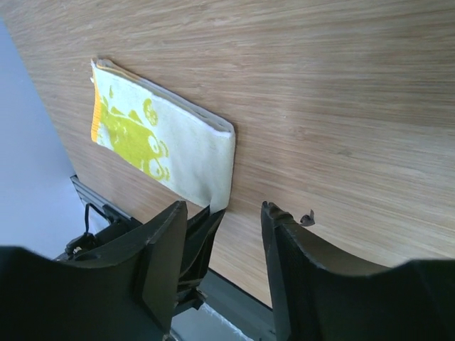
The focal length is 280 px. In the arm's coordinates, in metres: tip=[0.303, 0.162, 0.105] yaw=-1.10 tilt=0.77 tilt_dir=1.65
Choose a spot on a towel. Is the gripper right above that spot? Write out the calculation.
Towel: at (182, 145)
Spot straight below the gripper: (308, 142)
Error right in the image: about -0.132 m
Error up in the image: about -0.047 m
Image right, in the arm's axes = (cos(yaw), sin(yaw)) = (cos(-1.10), sin(-1.10)) = (0.454, -0.891)
Image up, in the arm's axes = (-sin(yaw), cos(yaw)) = (0.891, 0.454)
Move = error right * image right + error up * image up = -0.132 * (0.454, -0.891) + (-0.047) * (0.891, 0.454) = (-0.102, 0.096) m
New position = tip + move = (0.303, 0.162) + (-0.102, 0.096) = (0.201, 0.258) m
Distance to move = sqrt((-0.102)^2 + 0.096^2) = 0.140 m
Lined up (within 0.02 m)? 0.140 >= 0.02, so no
